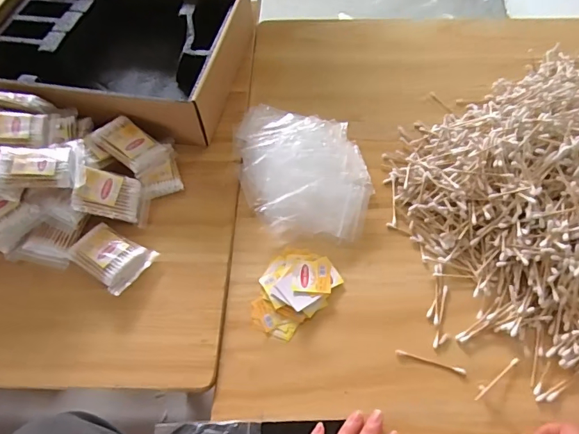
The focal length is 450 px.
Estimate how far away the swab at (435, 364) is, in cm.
45.0
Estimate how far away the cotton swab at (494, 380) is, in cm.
43.9
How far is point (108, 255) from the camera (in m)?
0.51
